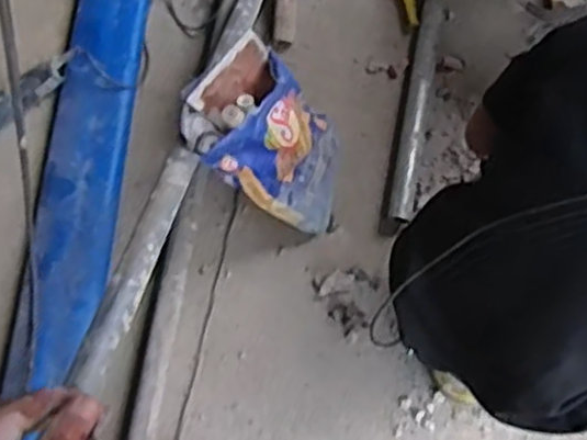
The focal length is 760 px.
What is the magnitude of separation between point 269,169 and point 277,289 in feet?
0.858

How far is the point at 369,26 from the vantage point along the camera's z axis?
1693mm

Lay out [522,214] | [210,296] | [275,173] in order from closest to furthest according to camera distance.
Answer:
1. [522,214]
2. [275,173]
3. [210,296]

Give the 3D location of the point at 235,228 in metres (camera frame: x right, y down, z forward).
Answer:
(-0.113, 0.016, 1.567)

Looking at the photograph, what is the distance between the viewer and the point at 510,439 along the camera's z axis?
1368mm

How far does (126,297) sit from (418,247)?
1.325ft

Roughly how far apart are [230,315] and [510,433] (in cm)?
56.1

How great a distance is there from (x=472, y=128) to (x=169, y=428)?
769 mm

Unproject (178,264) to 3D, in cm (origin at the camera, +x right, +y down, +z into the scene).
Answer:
(-21.7, 8.4, 151.5)

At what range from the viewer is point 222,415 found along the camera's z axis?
4.759 feet

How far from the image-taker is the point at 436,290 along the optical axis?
3.351 ft

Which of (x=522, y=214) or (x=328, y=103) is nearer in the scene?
(x=522, y=214)

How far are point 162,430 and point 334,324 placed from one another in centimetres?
35.4

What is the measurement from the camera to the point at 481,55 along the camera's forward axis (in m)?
1.624

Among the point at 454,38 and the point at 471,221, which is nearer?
the point at 471,221

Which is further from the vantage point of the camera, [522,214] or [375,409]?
[375,409]

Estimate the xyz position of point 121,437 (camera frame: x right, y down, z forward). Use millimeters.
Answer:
(-294, 374, 1415)

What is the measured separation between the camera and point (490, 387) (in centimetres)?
101.9

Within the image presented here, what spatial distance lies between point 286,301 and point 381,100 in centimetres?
48.1

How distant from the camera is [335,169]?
1.523 meters

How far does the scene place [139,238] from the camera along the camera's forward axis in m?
1.139

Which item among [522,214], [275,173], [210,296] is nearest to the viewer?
[522,214]

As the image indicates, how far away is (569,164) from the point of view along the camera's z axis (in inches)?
34.95
